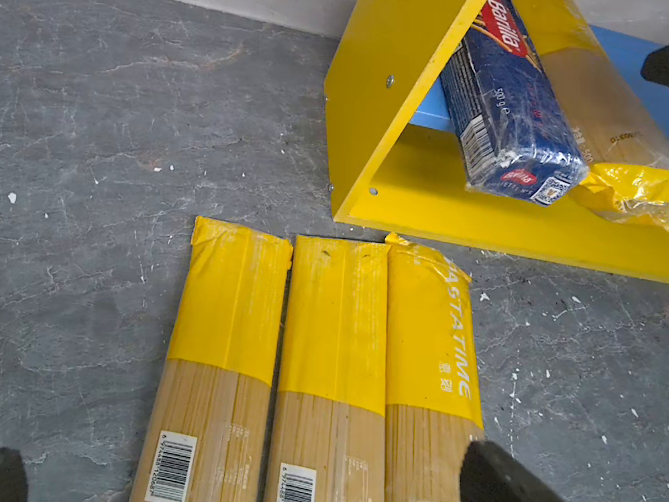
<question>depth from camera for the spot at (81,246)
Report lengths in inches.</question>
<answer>13.7 inches</answer>
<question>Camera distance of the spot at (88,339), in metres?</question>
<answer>0.318 metres</answer>
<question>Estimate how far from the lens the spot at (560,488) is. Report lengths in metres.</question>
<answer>0.416 metres</answer>
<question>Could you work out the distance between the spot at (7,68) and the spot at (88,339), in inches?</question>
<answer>11.6 inches</answer>
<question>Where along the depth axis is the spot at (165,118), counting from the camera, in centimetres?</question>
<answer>44.7 centimetres</answer>
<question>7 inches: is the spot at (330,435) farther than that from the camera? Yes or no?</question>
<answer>yes</answer>
